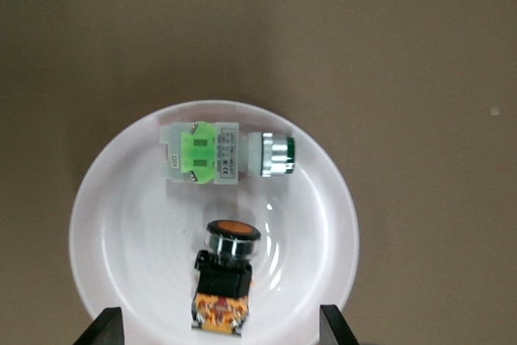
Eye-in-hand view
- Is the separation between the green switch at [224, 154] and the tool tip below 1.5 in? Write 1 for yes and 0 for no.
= 0
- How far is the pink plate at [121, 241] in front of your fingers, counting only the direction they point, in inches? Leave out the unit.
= 2.7
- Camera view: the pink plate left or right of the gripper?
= left
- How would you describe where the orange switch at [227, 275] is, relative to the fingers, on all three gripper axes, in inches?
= right: 0.0 / up: 0.0 / forward: 1.8
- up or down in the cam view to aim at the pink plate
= up
